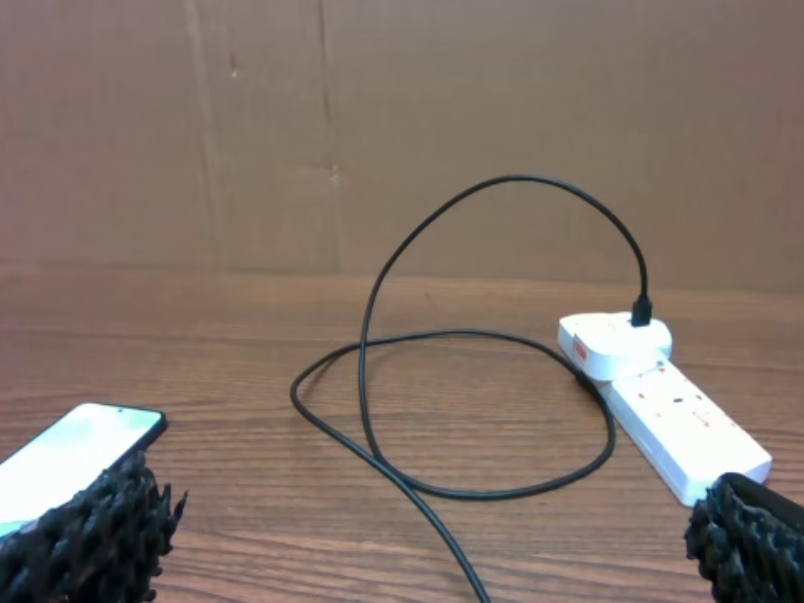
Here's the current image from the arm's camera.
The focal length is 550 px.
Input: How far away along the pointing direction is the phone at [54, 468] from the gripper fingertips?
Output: about 19.4 cm
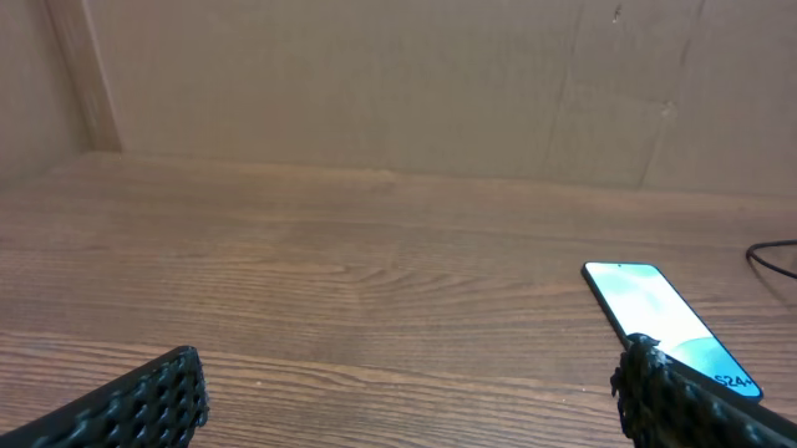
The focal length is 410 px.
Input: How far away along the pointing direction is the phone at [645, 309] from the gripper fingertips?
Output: about 21.5 cm
